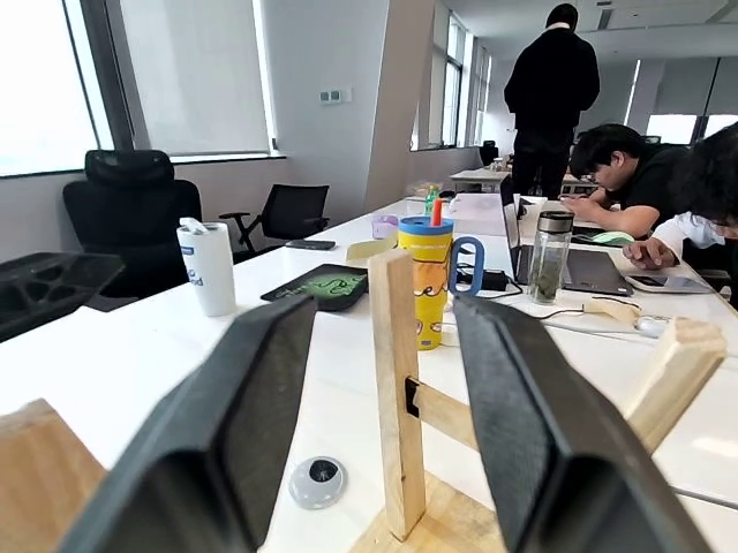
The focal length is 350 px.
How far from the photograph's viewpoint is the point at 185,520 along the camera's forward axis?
5.3 centimetres

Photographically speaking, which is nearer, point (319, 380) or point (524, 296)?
point (319, 380)

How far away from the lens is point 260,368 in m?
0.064

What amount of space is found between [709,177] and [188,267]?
0.974 meters

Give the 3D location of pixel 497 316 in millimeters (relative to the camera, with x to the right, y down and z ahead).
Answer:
(26, 5, 75)

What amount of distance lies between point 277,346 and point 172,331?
669 millimetres

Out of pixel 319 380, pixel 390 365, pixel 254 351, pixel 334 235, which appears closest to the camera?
pixel 254 351

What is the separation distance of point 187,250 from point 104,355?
8.44 inches

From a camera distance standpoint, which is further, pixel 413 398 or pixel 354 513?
pixel 354 513

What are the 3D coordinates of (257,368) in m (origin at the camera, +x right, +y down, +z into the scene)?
(-0.021, 0.014, 0.063)

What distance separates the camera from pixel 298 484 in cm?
34.3

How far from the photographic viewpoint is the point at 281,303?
8.4 cm

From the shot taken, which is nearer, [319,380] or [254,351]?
[254,351]

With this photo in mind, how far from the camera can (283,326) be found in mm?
75

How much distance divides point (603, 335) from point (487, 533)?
1.502 feet

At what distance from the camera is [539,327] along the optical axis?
71 mm

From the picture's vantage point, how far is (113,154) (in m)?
1.457

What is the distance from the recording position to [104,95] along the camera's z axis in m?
1.567

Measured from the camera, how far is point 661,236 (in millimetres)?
998

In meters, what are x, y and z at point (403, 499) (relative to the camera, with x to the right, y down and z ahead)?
(0.021, 0.159, 0.270)

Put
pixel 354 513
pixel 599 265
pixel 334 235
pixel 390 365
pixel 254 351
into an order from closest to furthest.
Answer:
1. pixel 254 351
2. pixel 390 365
3. pixel 354 513
4. pixel 599 265
5. pixel 334 235

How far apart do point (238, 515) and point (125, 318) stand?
78.5 cm

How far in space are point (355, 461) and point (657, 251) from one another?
903 mm
